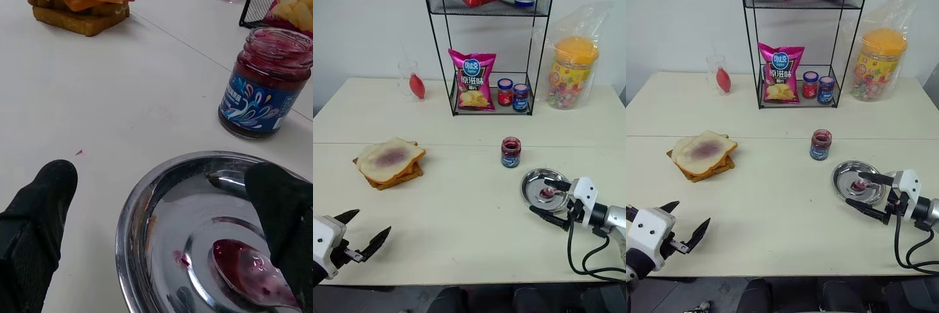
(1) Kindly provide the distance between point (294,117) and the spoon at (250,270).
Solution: 19.1 cm
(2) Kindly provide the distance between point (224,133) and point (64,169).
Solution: 18.2 cm
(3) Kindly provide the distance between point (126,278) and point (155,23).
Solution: 42.5 cm
